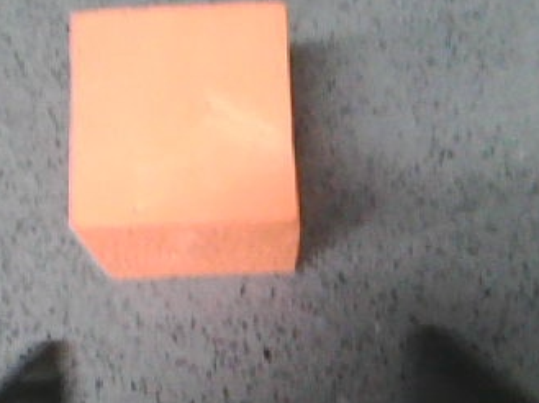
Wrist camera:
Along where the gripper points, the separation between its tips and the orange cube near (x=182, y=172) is 9.6 centimeters.
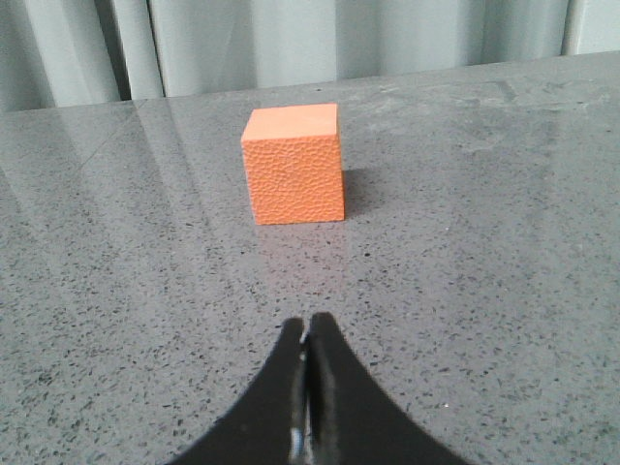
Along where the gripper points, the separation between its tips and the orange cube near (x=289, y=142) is 18.2 centimeters.
